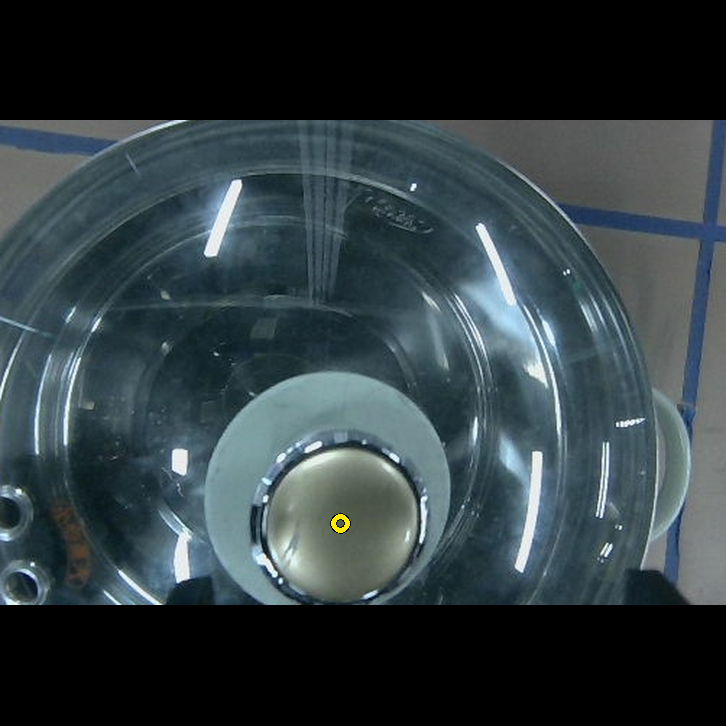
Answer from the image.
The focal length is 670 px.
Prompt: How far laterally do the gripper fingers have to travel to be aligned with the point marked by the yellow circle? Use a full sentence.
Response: The horizontal offset in the image from the tool tip to the point marked by the yellow circle is 18 mm to the left.

